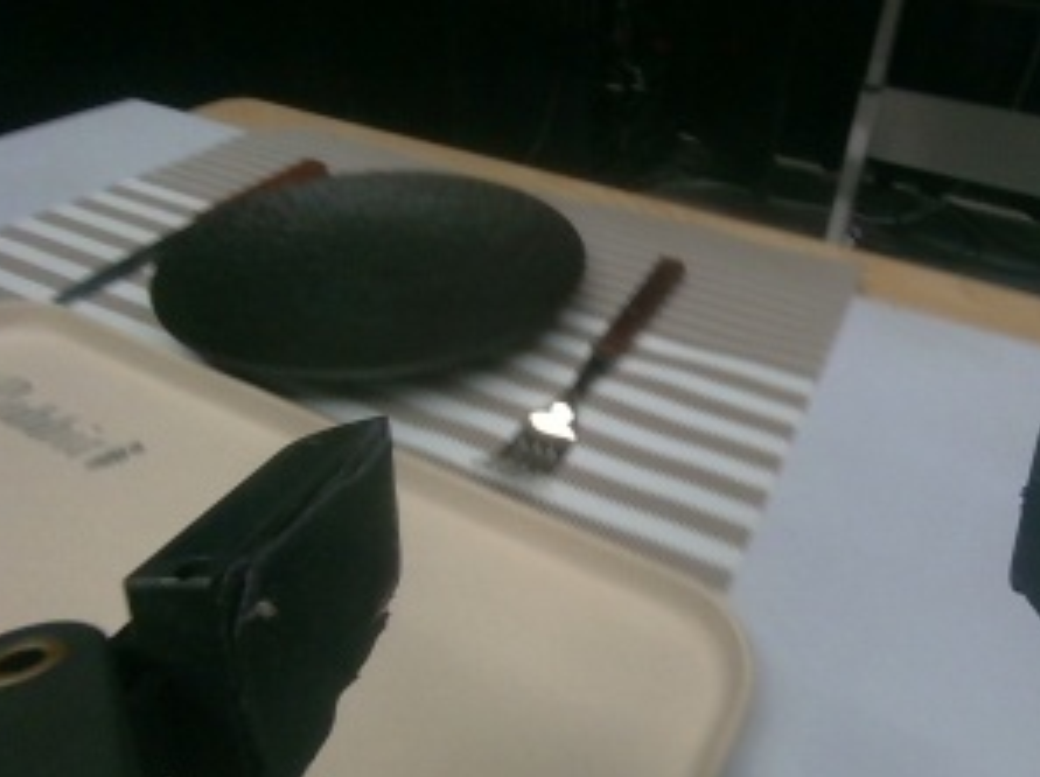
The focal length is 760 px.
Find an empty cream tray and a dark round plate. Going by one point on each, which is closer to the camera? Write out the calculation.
Empty cream tray: at (47, 474), depth ≈ 28.3 cm
Dark round plate: at (365, 271), depth ≈ 40.0 cm
Depths: 28.3 < 40.0
Closer to the camera: empty cream tray
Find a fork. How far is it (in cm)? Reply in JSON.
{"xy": [586, 372], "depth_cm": 35.4}
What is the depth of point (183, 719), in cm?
6.3
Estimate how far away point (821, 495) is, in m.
0.304
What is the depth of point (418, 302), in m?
0.379
